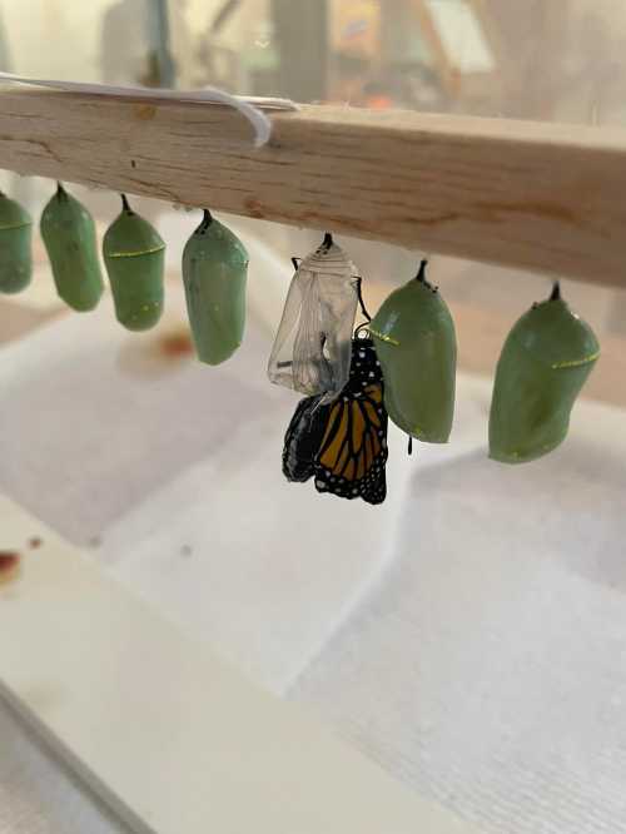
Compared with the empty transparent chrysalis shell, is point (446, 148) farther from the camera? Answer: no
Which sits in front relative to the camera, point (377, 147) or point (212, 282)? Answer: point (377, 147)
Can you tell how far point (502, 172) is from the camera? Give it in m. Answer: 0.150
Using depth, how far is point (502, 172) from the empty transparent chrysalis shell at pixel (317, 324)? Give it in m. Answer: 0.050
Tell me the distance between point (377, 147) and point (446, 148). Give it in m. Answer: 0.010
